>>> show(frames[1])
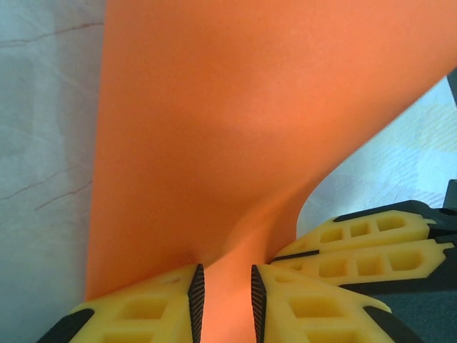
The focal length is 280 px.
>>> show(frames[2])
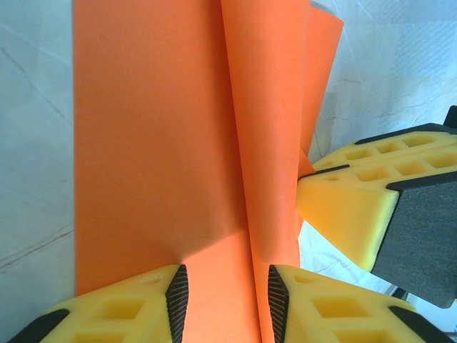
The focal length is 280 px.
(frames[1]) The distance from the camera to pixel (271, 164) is 106 mm.
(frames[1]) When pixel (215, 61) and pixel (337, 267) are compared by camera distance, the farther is pixel (337, 267).
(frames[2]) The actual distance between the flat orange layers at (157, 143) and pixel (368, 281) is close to 280 mm.
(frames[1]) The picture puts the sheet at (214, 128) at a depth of 84 mm.
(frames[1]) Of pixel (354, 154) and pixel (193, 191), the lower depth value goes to pixel (193, 191).
